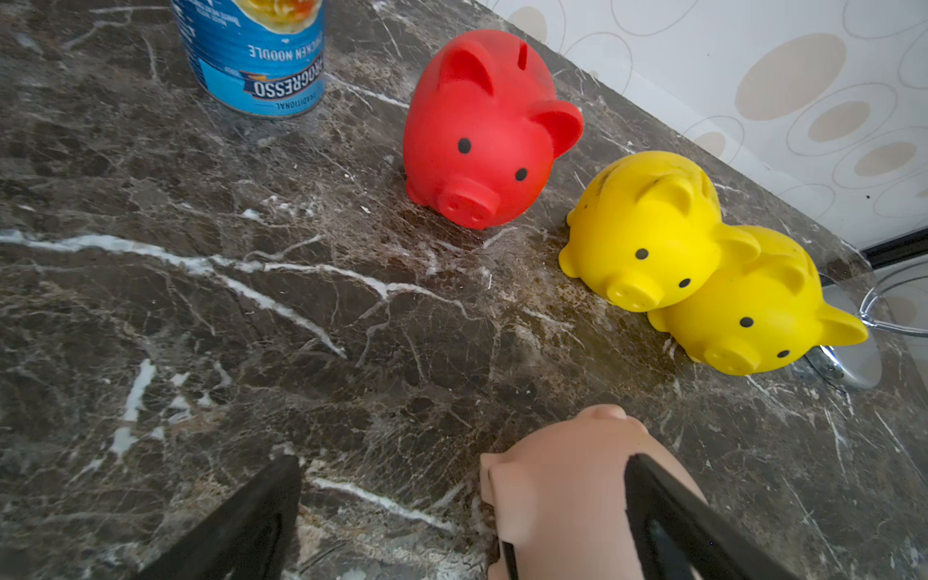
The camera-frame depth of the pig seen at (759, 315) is 227 mm.
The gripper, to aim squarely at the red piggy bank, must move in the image up.
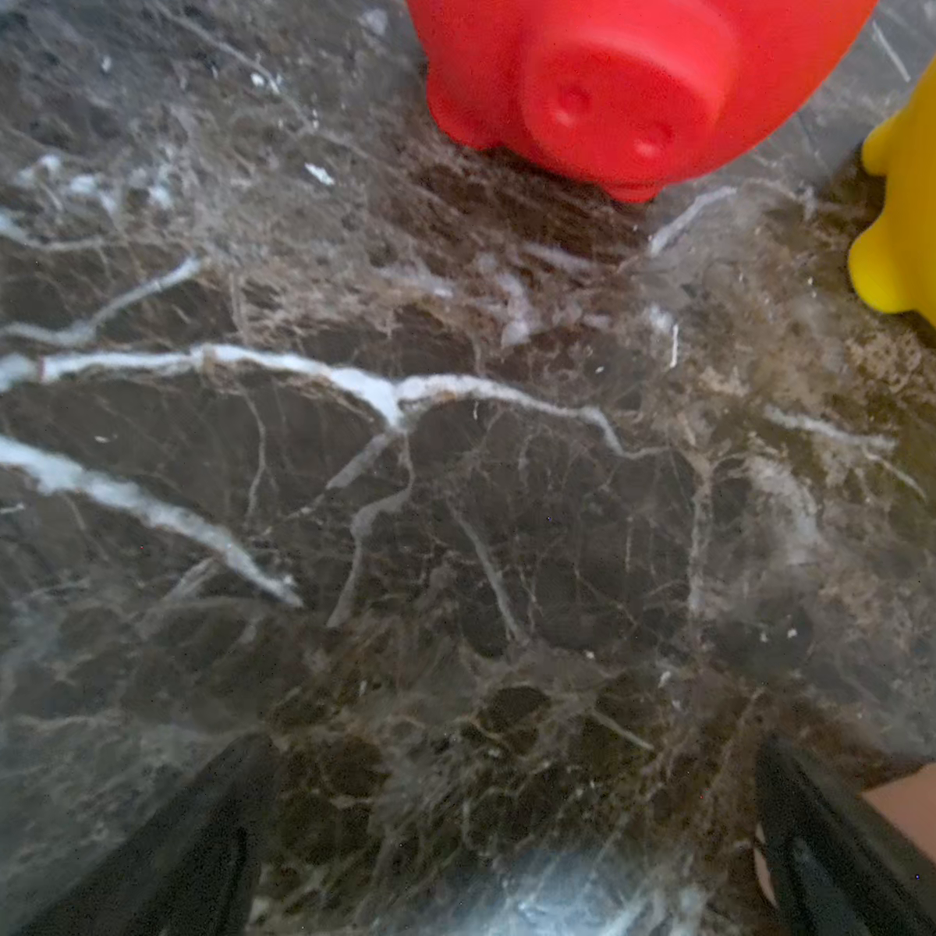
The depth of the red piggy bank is 90 mm.
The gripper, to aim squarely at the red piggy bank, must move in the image up.
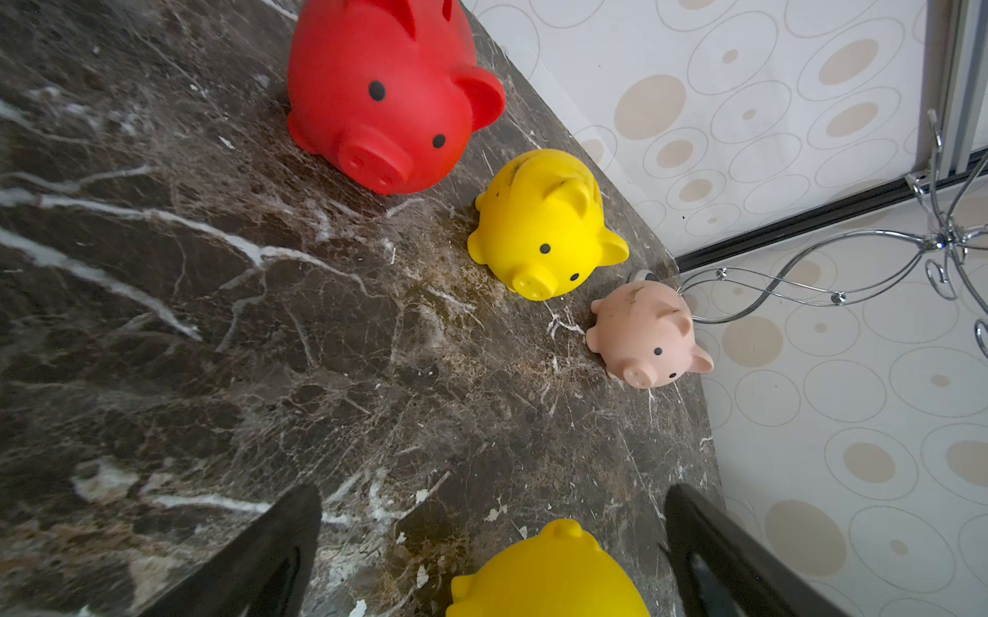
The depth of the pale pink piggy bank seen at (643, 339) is 353 mm.
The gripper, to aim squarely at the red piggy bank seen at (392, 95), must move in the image up.
